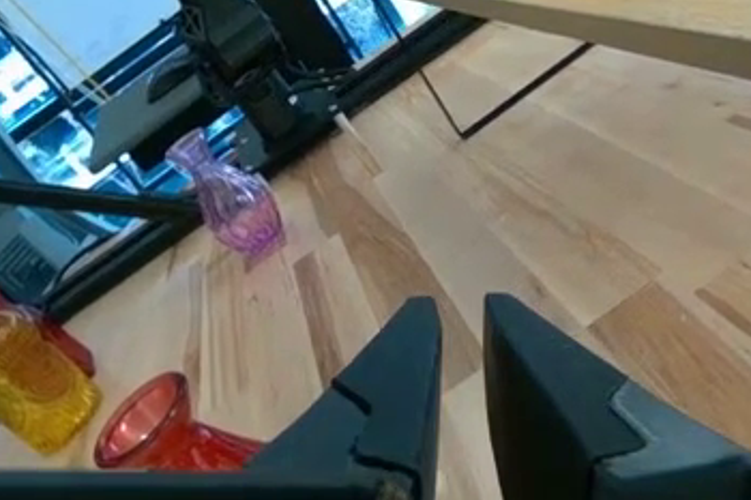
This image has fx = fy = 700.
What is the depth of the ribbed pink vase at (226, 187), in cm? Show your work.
Actual size ≈ 11.7 cm
Edges: (194, 132), (265, 252)
Size in pixels = √((265 − 194)² + (252 − 132)²) = 139 px
Depth = focal length × actual size / size in pixels = 700 × 11.7 / 139 = 58.9 cm
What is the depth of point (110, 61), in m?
3.357
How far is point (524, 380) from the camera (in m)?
0.078
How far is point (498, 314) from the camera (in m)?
0.097
